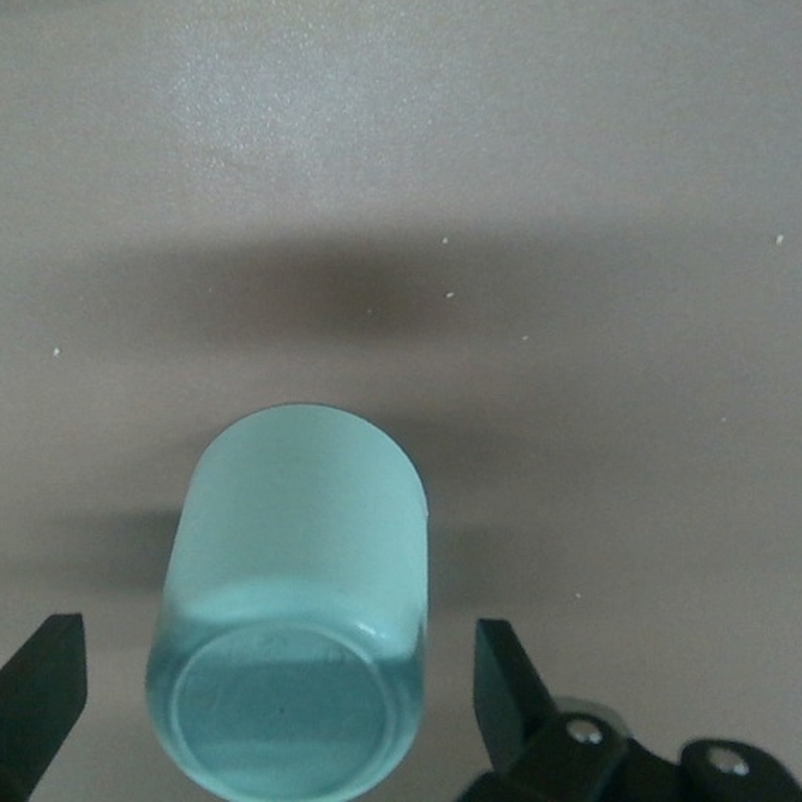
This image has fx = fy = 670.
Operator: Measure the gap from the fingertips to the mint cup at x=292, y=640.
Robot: 4.4 centimeters.
